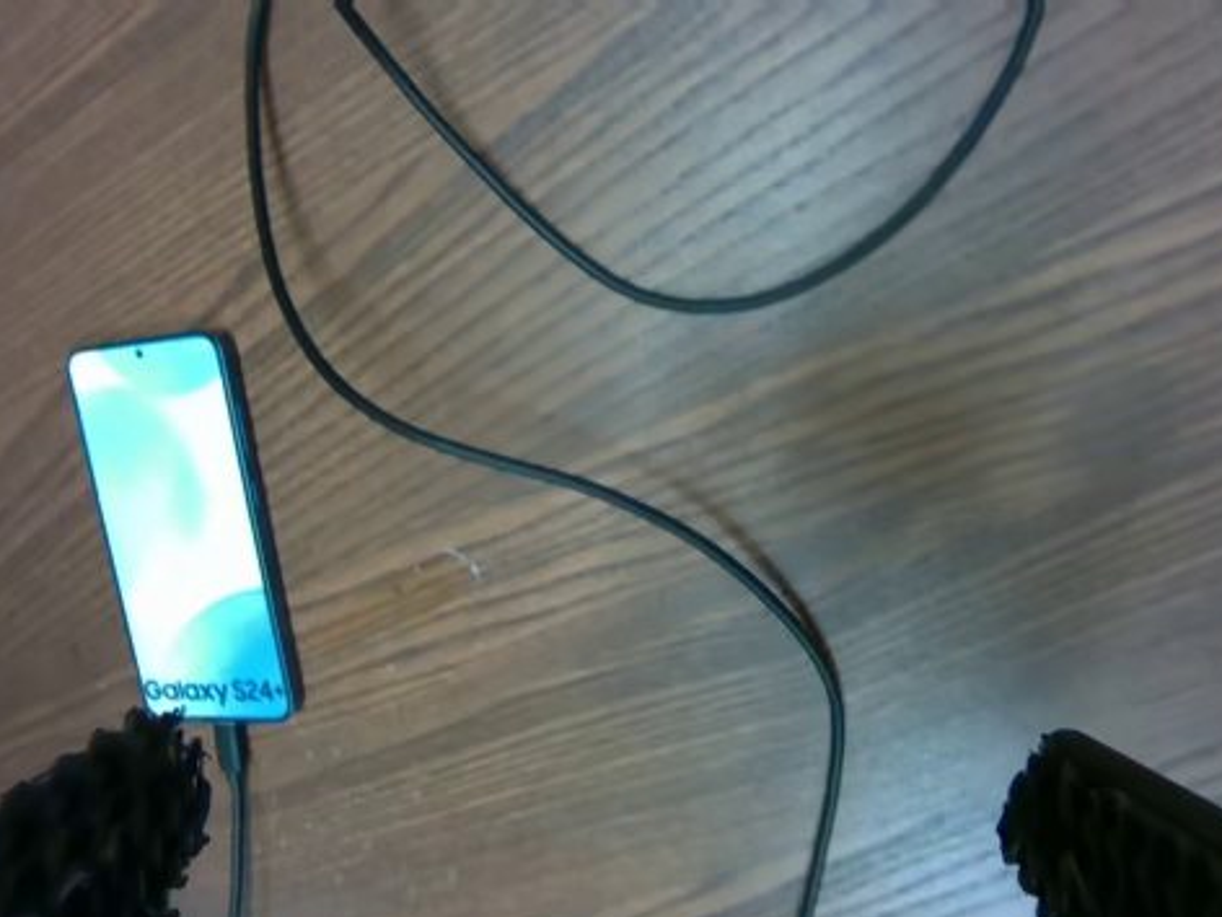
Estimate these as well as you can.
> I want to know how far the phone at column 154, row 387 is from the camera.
32 centimeters
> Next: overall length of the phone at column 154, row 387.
16 centimeters
